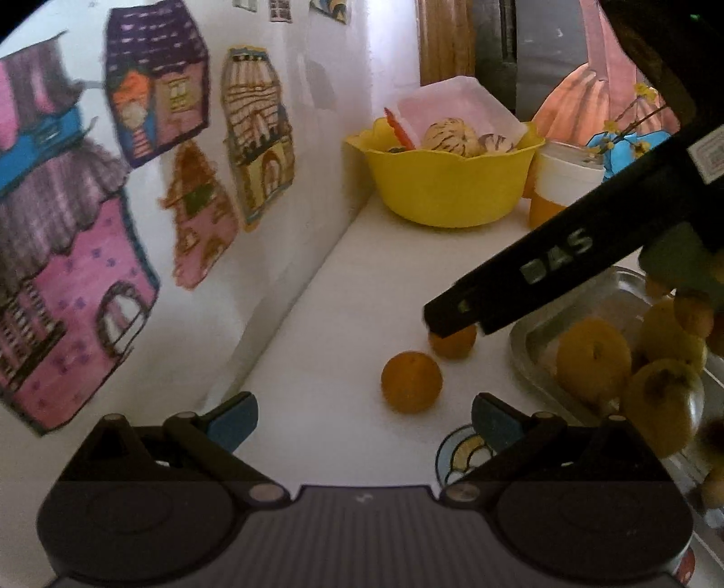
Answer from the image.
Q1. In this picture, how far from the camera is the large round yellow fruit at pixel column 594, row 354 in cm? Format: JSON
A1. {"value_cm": 14.9}

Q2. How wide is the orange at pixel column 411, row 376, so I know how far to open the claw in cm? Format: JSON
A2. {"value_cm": 3.2}

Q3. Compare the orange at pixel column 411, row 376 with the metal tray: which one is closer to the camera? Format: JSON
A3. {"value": "orange"}

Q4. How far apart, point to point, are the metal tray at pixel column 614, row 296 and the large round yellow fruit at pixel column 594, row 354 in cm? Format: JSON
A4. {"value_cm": 13.7}

